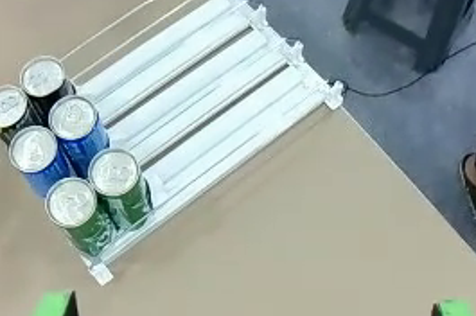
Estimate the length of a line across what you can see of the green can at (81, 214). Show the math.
Actual size: about 4.5 cm
Endpoints: (64, 231), (97, 200)
Size in pixels = sqrt((97 - 64)^2 + (231 - 200)^2) = 45 px
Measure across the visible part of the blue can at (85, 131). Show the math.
Actual size: about 4.5 cm
Endpoints: (62, 145), (99, 123)
Size in pixels = sqrt((99 - 62)^2 + (145 - 123)^2) = 43 px
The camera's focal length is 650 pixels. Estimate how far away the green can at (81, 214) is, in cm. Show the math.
Depth = focal length * actual size / size in pixels = 650 * 4.5 / 45 = 65.0 cm
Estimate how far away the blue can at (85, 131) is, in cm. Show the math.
Depth = focal length * actual size / size in pixels = 650 * 4.5 / 43 = 68.0 cm
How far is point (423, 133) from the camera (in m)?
1.806
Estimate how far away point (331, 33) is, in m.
1.921
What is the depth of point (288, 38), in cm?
191.0
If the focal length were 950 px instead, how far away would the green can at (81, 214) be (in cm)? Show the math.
Depth = focal length * actual size / size in pixels = 950 * 4.5 / 45 = 95.0 cm
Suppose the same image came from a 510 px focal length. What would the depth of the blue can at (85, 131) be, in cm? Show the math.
Depth = focal length * actual size / size in pixels = 510 * 4.5 / 43 = 53.4 cm
